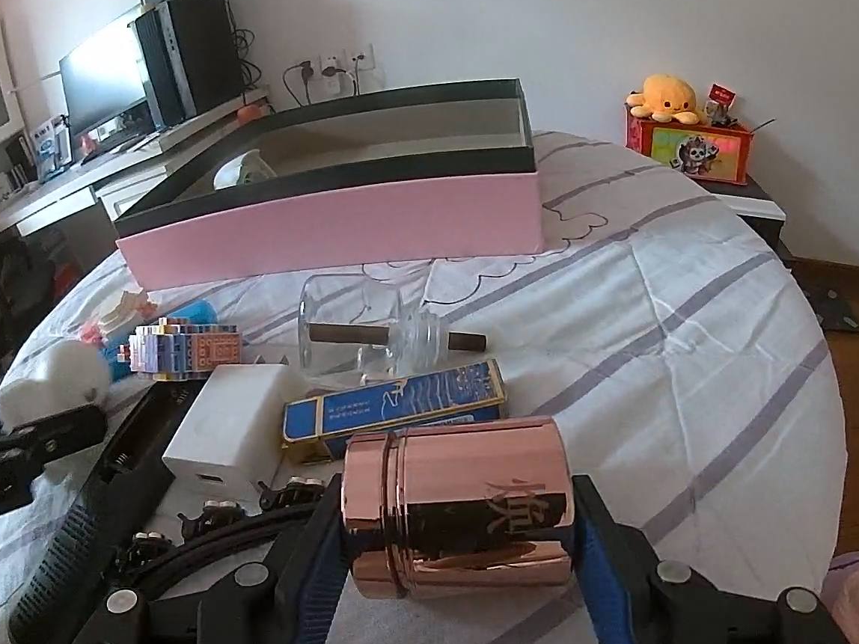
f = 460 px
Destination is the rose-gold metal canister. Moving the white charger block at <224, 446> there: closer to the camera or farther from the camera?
Closer

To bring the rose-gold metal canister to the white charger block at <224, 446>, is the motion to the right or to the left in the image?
Left

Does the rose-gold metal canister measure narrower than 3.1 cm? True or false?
False

